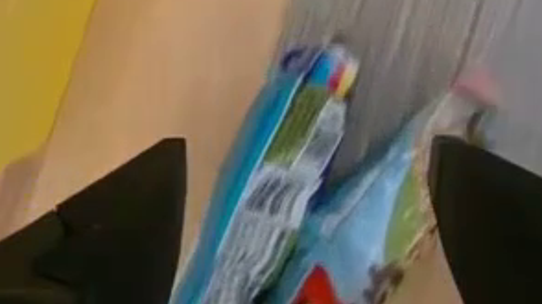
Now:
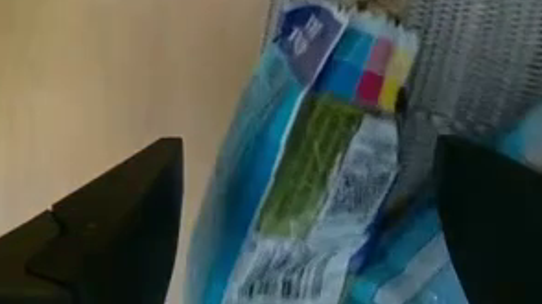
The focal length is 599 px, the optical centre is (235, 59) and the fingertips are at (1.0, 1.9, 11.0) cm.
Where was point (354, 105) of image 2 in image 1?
[326, 89]
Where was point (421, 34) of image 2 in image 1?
[360, 63]
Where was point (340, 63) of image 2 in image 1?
[320, 67]
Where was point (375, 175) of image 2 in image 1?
[331, 133]
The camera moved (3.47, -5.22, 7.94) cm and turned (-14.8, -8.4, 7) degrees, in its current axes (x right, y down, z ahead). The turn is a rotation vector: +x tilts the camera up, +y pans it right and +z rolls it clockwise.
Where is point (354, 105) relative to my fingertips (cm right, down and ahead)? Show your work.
Match in image 1: (326, 89)
Lens distortion: small
With the camera's turn undone = (326, 89) rotated by (14.8, 8.4, -7) degrees = (416, -87)
Disparity in y = -87 - 105 = -192 px
Pixels from centre = -87 - 59 = -146 px
Depth = (focal length * move down - pixels from centre * move ahead) / disparity = (599 * (-5.22) - (-146) * 7.94) / (-192) = (-3126.78 - (-1159.24)) / (-192) = -1967.54 / (-192) = 10.2 cm
Right of the camera = (x - centre x) * depth / focal length = (354 - 235) * 10.2 / 599 = 2.0 cm
Down from the camera = (y - centre y) * depth / focal length = (105 - 59) * 10.2 / 599 = 0.8 cm
From the fingertips = (right, down, depth) - fingertips = (2.0, 0.8, 10.2) - (1.0, 1.9, 11.0) = (1.0, -1.1, -0.8) cm
Between the fingers? maybe
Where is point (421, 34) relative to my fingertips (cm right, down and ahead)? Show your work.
Match in image 1: (360, 63)
Lens distortion: small
With the camera's turn undone = (360, 63) rotated by (14.8, 8.4, -7) degrees = (452, -121)
Disparity in y = -121 - 34 = -155 px
Pixels from centre = -121 - 59 = -180 px
Depth = (focal length * move down - pixels from centre * move ahead) / disparity = (599 * (-5.22) - (-180) * 7.94) / (-155) = (-3126.78 - (-1429.2)) / (-155) = -1697.58 / (-155) = 11.0 cm
Right of the camera = (x - centre x) * depth / focal length = (421 - 235) * 11.0 / 599 = 3.4 cm
Down from the camera = (y - centre y) * depth / focal length = (34 - 59) * 11.0 / 599 = -0.5 cm
From the fingertips = (right, down, depth) - fingertips = (3.4, -0.5, 11.0) - (1.0, 1.9, 11.0) = (2.4, -2.4, 0.0) cm
Between the fingers? no
